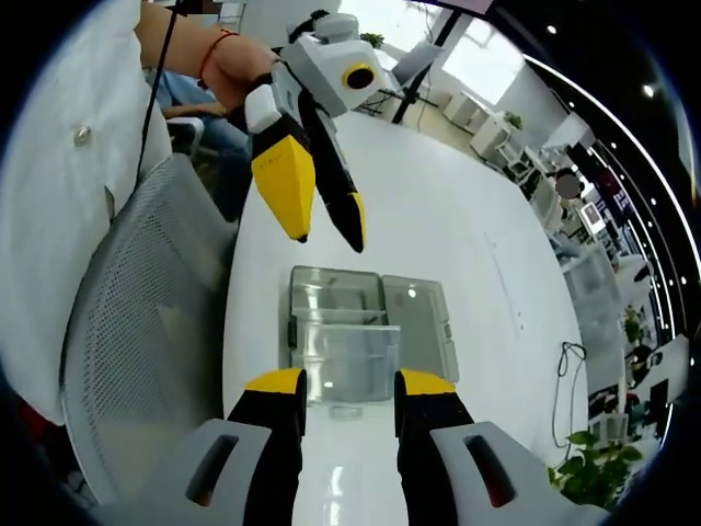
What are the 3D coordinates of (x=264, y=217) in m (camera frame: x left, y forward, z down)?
(0.136, 0.339, -0.079)

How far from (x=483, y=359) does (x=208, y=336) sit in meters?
0.44

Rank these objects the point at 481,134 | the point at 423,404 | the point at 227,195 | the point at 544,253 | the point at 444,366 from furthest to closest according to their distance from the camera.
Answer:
1. the point at 481,134
2. the point at 227,195
3. the point at 544,253
4. the point at 444,366
5. the point at 423,404

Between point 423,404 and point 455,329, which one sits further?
point 455,329

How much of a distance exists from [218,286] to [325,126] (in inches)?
9.48

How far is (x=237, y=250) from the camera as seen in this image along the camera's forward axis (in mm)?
298

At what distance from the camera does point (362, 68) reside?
12.5cm

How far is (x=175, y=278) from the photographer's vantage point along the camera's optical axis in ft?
0.66

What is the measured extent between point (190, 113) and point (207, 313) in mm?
973

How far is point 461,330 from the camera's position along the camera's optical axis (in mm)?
365

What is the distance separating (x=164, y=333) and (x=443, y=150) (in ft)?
3.02

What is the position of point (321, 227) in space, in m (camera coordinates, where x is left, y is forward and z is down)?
(0.048, 0.367, -0.065)

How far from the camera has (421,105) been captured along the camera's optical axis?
3.52m

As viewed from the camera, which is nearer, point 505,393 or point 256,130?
point 256,130

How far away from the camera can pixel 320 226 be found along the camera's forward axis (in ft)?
1.20

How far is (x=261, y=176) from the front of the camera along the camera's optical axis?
0.263 ft

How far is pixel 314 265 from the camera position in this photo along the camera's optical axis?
0.33m

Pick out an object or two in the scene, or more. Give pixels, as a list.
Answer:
- clear divider (345, 366)
